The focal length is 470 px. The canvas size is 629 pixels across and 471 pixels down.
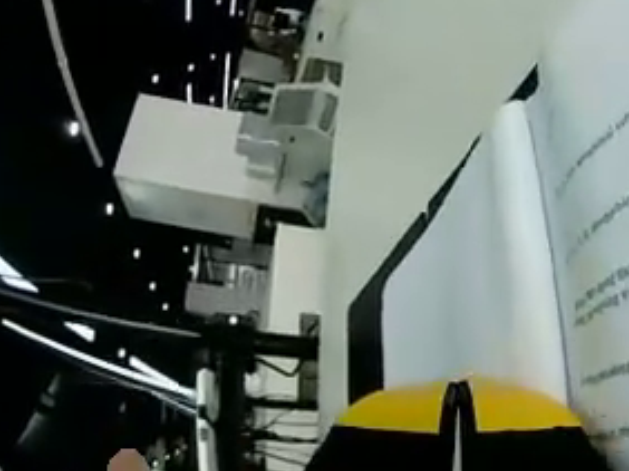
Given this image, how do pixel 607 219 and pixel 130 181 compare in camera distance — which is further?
pixel 130 181

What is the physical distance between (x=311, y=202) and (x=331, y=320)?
3595 millimetres

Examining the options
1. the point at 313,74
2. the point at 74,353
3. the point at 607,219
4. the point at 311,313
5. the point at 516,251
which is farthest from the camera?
the point at 313,74

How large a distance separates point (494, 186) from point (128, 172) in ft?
15.251

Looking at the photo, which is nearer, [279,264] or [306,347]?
[306,347]

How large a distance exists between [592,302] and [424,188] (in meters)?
0.163

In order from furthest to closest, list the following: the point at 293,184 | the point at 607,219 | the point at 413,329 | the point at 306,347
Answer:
1. the point at 293,184
2. the point at 306,347
3. the point at 413,329
4. the point at 607,219

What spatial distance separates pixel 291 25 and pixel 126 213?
2621 millimetres

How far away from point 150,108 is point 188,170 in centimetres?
92.8

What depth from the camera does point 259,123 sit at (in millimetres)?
3779

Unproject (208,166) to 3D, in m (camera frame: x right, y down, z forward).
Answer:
(-1.010, -0.613, 4.321)

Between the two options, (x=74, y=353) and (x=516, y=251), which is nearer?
(x=516, y=251)

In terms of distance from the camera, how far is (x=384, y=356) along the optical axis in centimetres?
27.2

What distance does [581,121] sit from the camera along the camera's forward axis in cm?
9.1

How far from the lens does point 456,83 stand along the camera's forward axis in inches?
8.39

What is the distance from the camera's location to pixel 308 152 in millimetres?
3662

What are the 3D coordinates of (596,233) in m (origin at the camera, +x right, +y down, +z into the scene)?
(0.056, 0.001, 0.083)

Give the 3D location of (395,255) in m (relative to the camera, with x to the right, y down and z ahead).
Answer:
(0.048, 0.012, 0.277)

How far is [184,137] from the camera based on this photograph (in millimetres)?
4436

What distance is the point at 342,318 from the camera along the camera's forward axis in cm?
42.7

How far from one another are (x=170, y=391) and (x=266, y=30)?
15.426ft

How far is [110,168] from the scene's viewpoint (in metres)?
4.442

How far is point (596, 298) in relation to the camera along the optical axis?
8.2 cm
